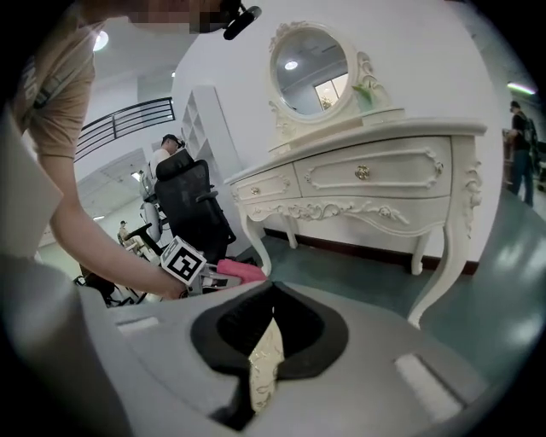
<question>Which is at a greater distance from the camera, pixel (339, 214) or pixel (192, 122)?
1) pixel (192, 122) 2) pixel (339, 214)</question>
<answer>1</answer>
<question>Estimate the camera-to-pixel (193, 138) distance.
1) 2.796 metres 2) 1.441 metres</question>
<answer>2</answer>
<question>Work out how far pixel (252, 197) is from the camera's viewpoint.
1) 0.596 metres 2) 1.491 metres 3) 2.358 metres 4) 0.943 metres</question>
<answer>1</answer>
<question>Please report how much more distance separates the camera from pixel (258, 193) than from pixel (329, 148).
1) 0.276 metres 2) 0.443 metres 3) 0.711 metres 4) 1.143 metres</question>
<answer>1</answer>
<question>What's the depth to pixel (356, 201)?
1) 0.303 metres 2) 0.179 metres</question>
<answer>1</answer>
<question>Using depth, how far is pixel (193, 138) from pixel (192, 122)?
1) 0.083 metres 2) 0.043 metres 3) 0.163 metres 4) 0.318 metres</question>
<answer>4</answer>
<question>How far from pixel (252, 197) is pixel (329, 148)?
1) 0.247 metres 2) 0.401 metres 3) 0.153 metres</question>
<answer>2</answer>
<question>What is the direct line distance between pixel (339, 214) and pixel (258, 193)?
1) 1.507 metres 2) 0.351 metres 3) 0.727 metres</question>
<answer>2</answer>
